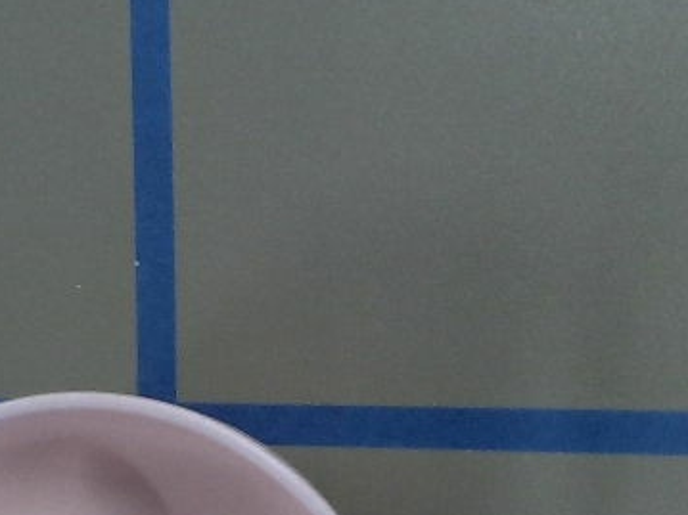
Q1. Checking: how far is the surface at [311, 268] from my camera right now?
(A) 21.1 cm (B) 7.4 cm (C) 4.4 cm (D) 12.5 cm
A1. (A) 21.1 cm

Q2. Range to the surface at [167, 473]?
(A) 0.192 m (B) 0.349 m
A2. (A) 0.192 m

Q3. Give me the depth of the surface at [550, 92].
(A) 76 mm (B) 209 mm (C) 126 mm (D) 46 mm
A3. (B) 209 mm

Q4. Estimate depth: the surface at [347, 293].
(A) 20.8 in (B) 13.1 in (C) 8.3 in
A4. (C) 8.3 in

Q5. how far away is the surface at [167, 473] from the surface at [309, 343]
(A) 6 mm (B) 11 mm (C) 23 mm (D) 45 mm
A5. (D) 45 mm

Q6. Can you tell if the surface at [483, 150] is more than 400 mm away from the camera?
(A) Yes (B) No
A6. (B) No

